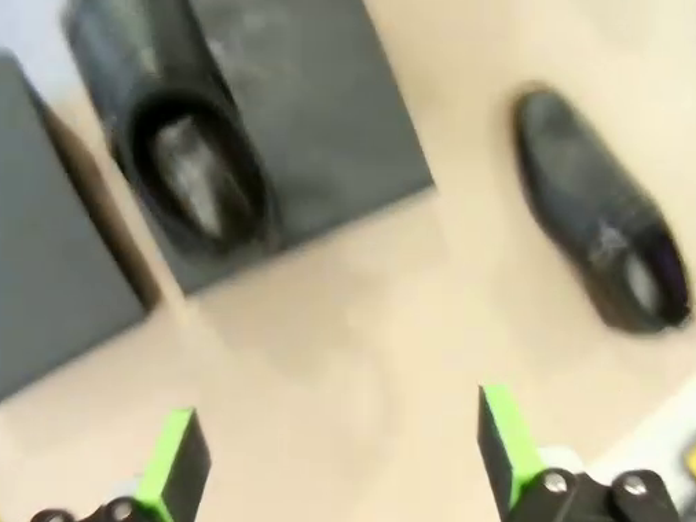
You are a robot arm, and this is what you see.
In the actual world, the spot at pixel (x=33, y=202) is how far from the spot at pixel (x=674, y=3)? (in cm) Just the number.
72.4
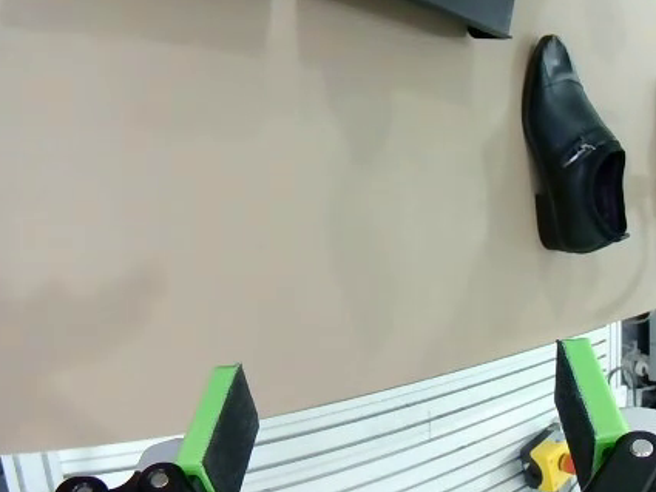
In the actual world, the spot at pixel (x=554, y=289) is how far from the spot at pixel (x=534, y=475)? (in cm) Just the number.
38.5
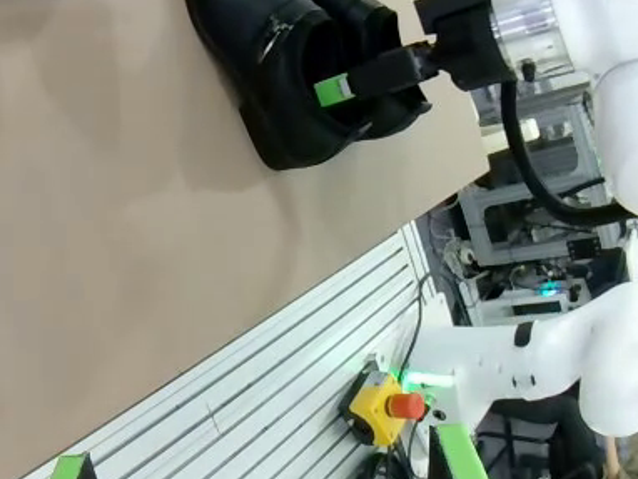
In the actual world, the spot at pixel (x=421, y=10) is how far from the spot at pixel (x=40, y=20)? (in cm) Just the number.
30.7
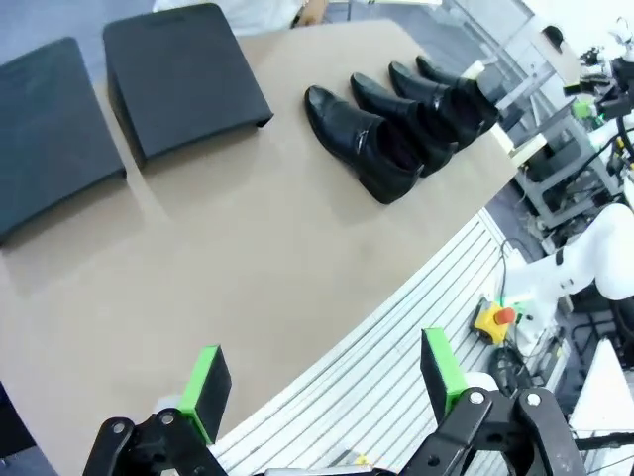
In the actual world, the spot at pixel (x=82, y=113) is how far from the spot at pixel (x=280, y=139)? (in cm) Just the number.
33.4
